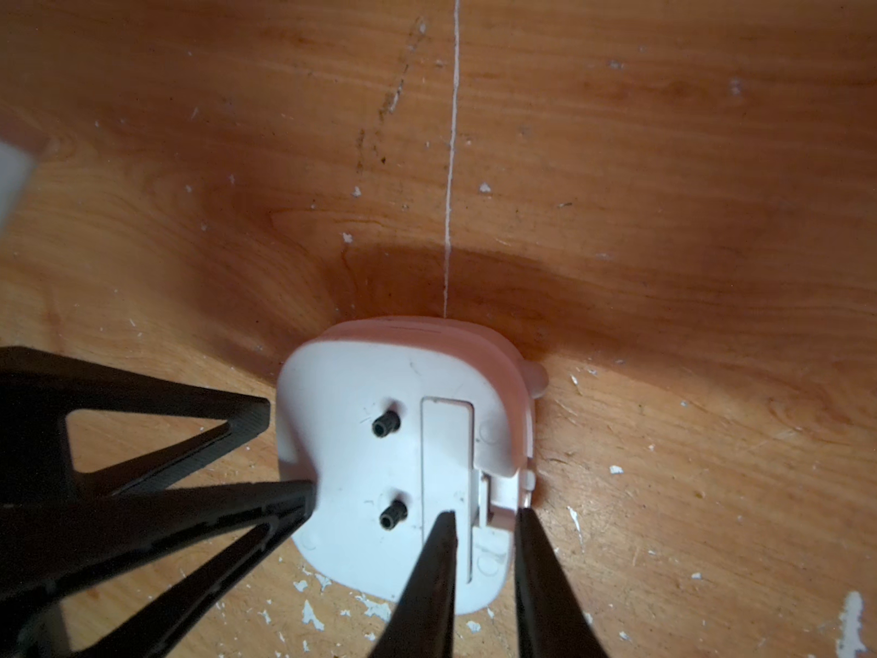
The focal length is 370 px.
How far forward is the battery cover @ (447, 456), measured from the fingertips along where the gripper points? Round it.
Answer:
About 1 in, forward only.
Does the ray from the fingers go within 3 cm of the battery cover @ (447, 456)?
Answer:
yes
